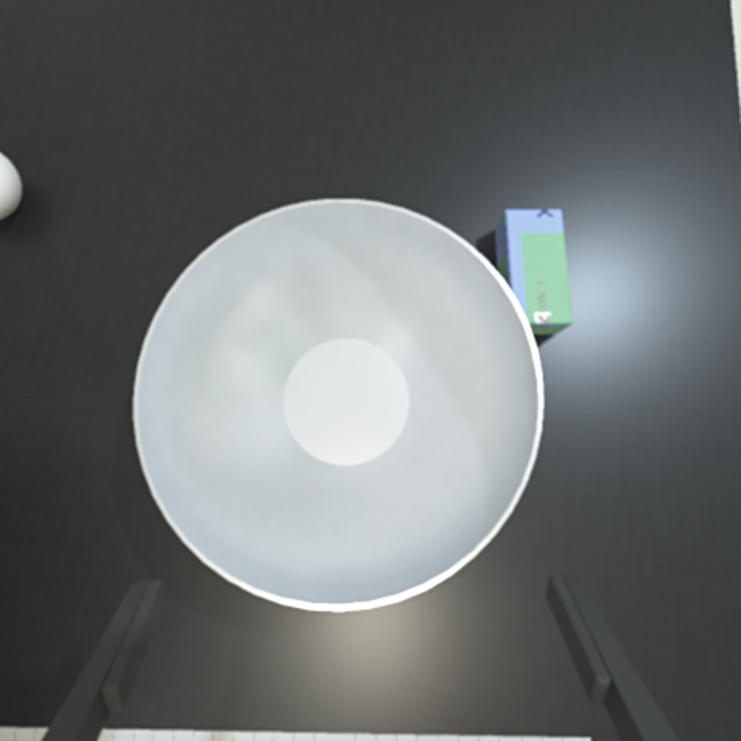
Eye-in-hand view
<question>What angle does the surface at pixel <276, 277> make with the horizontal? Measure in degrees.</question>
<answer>53</answer>
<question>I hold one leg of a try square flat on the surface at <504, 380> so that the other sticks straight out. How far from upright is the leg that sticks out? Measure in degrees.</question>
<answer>62</answer>
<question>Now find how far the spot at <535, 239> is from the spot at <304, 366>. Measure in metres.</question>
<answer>0.13</answer>
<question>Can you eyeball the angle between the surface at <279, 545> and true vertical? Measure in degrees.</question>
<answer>33</answer>
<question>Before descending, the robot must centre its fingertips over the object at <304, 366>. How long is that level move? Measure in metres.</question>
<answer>0.05</answer>
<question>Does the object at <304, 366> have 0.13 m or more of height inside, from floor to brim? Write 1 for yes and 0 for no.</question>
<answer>0</answer>
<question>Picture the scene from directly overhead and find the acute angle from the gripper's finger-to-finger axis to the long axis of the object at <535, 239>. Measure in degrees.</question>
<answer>89</answer>
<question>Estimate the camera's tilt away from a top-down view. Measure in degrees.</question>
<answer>9</answer>
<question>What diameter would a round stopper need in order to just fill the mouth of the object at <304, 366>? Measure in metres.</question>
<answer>0.15</answer>
